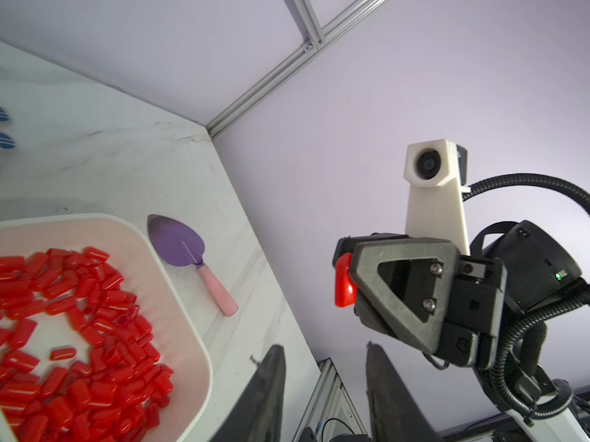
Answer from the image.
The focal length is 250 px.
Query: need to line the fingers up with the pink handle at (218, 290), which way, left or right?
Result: Left, I think.
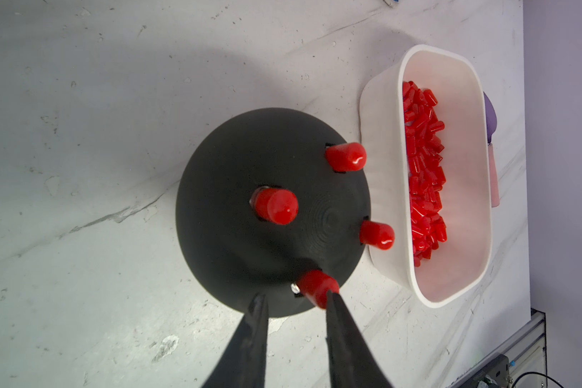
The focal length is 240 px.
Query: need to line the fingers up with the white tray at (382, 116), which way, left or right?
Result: Right, I think.
